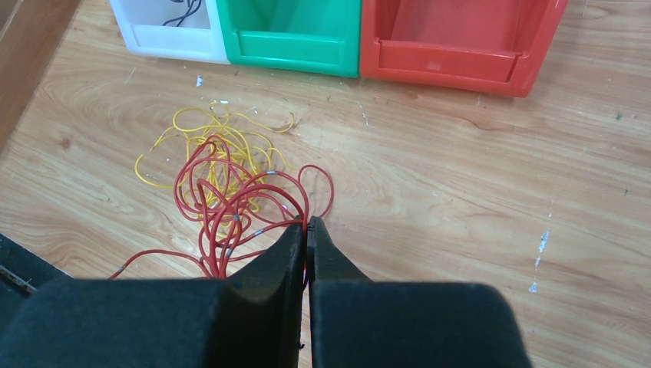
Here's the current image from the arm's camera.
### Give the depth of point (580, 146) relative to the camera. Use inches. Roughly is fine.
9 inches

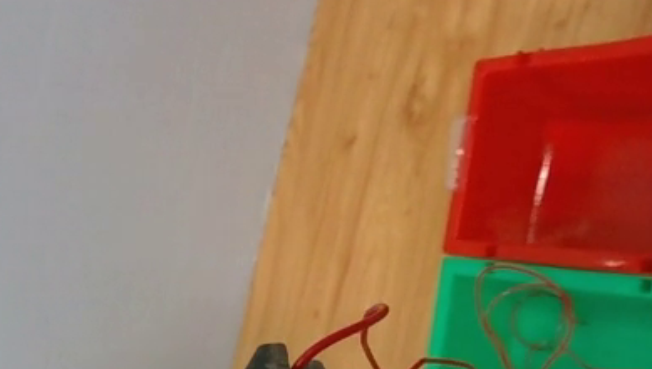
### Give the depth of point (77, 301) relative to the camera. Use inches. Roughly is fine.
23 inches

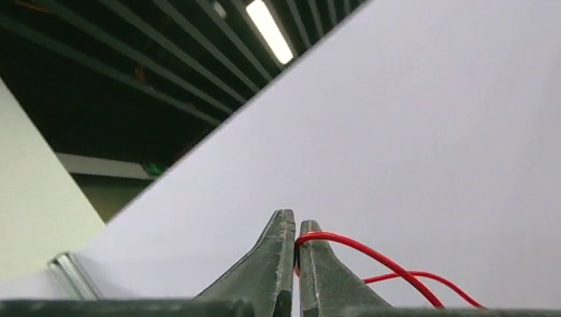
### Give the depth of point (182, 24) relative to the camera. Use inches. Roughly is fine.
96 inches

